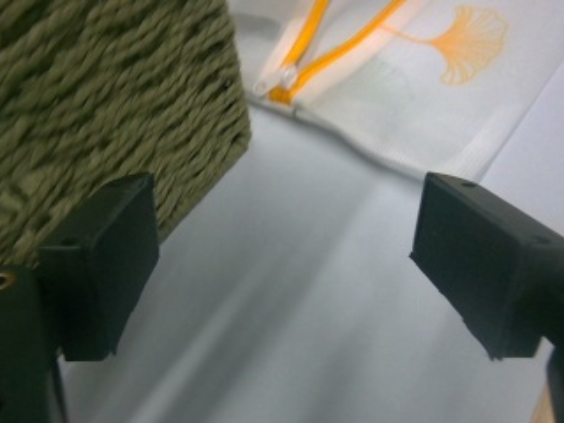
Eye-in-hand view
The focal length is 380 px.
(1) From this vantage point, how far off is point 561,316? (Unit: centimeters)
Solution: It's about 7.0 centimeters away.
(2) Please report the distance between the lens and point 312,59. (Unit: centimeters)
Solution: Looks like 19.6 centimeters.
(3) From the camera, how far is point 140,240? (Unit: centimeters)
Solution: Looks like 9.3 centimeters.
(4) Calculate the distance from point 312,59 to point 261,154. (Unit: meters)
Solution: Straight line: 0.061 meters.
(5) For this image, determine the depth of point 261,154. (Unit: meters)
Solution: Approximately 0.175 meters.
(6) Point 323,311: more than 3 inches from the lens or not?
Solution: Yes
